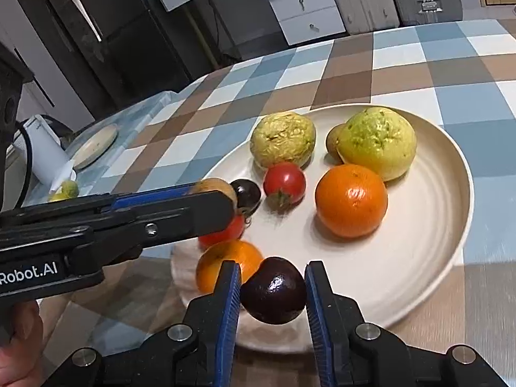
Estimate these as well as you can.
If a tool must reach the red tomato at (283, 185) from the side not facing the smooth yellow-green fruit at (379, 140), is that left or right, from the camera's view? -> left
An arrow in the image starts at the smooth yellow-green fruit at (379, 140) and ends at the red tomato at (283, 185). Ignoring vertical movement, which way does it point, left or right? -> left
